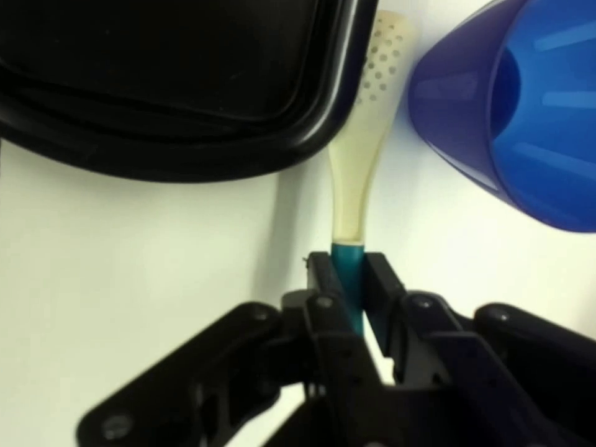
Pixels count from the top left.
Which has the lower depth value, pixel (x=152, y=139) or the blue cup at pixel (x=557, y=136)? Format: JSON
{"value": "pixel (x=152, y=139)"}
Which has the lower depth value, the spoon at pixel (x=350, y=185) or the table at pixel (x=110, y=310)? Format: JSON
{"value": "spoon"}
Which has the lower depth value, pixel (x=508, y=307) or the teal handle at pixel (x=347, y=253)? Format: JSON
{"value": "pixel (x=508, y=307)"}
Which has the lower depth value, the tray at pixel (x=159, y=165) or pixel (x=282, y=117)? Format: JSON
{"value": "tray at pixel (x=159, y=165)"}
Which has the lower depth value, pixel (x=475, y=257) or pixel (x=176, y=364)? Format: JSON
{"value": "pixel (x=176, y=364)"}
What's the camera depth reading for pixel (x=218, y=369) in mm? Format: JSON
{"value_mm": 99}
